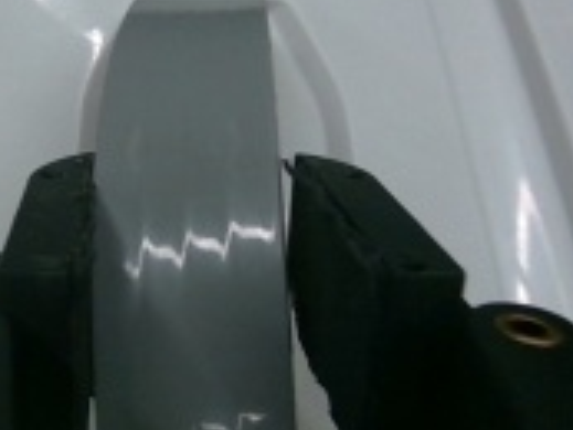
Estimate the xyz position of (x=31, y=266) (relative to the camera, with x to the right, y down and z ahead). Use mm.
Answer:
(-27, 6, 74)

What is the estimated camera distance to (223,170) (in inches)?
3.94

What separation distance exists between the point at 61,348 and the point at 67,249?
11 mm

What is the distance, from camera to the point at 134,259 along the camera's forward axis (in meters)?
0.093

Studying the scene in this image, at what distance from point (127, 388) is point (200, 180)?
1.15 inches

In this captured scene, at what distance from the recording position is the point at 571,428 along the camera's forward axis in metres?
0.064

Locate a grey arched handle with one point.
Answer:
(193, 51)

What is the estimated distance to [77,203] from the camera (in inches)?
3.47

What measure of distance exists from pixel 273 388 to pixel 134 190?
0.104ft

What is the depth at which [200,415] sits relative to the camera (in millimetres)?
89

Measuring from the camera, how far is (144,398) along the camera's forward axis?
8.9 centimetres

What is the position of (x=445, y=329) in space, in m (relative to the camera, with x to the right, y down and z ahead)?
(0.016, 0.012, 0.080)

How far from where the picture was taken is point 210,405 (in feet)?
0.294

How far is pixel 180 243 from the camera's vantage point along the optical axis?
0.308 feet
